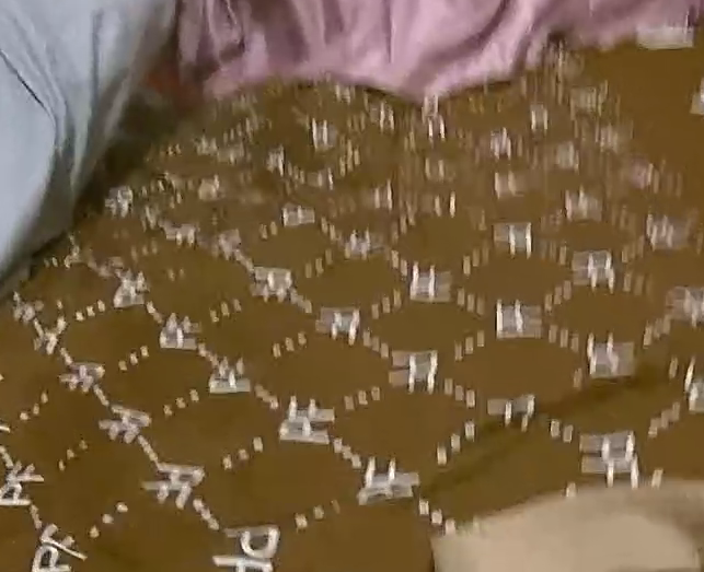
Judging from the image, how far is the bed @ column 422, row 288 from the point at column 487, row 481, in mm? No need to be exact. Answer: 192mm
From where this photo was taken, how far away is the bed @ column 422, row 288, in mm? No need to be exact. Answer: 520mm
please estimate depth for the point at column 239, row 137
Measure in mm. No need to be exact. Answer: 843mm
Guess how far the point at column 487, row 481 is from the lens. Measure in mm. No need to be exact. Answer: 349mm
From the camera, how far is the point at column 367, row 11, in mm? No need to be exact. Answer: 1014mm
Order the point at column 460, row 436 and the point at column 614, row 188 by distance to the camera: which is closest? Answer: the point at column 460, row 436
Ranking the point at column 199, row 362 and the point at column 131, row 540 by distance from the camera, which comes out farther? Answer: the point at column 199, row 362
